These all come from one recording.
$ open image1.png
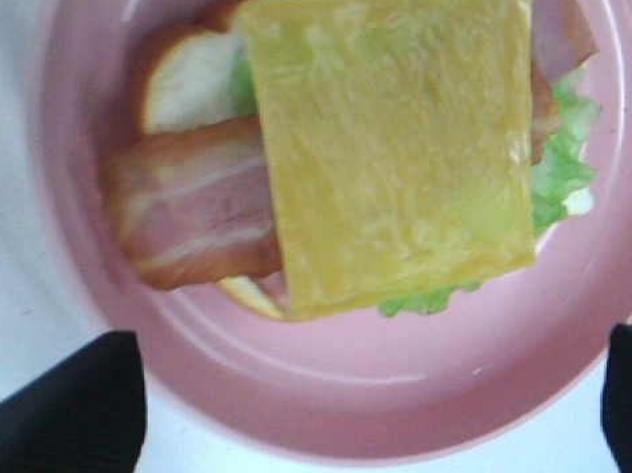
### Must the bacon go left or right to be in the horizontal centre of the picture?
right

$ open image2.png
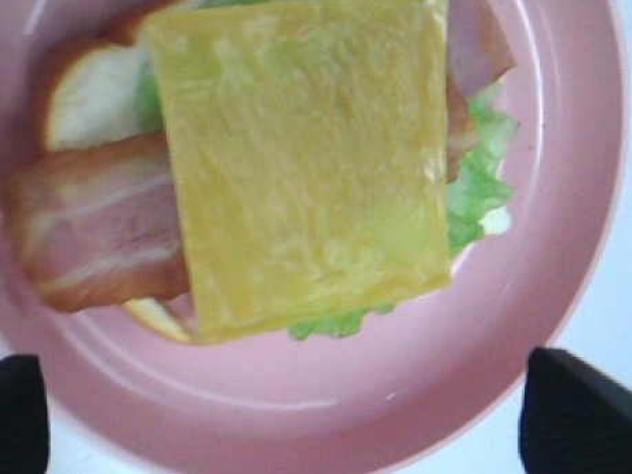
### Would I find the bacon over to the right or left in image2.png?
left

